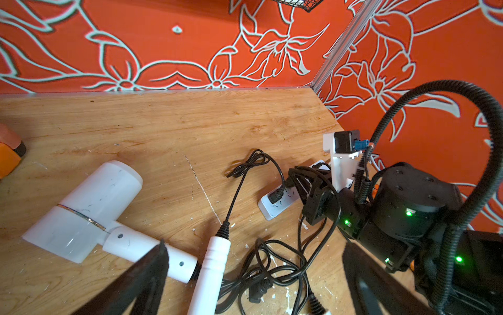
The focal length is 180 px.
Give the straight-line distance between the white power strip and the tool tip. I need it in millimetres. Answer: 269 mm
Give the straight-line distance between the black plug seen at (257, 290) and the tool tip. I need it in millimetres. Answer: 235 mm
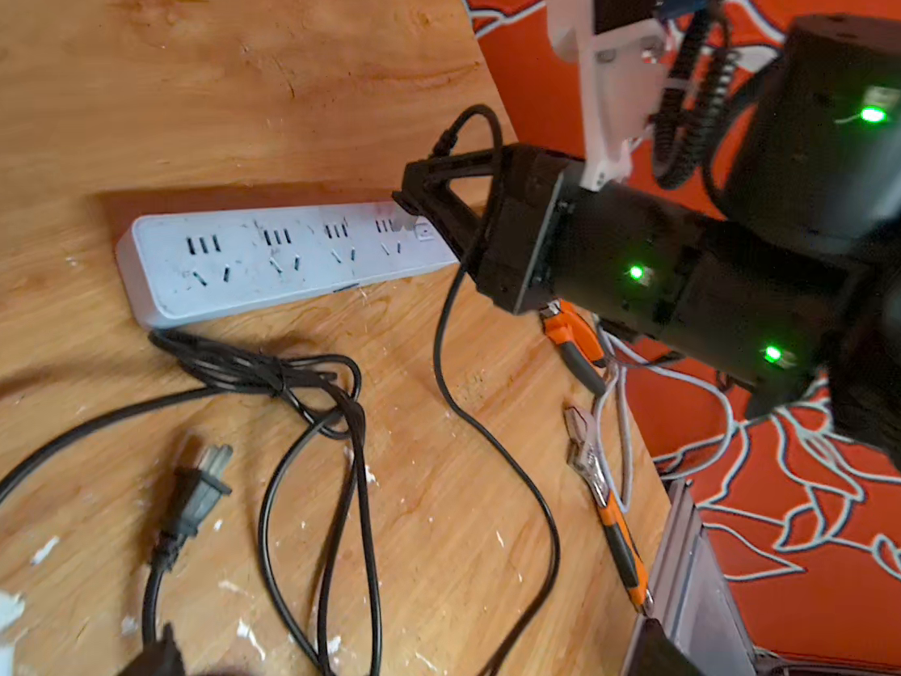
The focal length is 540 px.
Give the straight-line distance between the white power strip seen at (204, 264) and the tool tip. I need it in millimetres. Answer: 201 mm
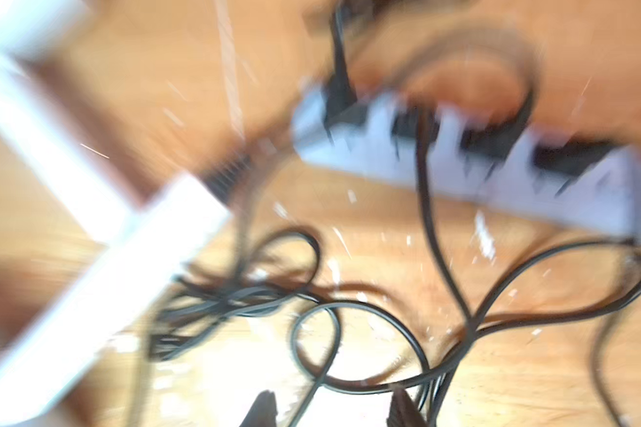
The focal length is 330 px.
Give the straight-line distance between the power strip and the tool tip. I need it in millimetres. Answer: 200 mm
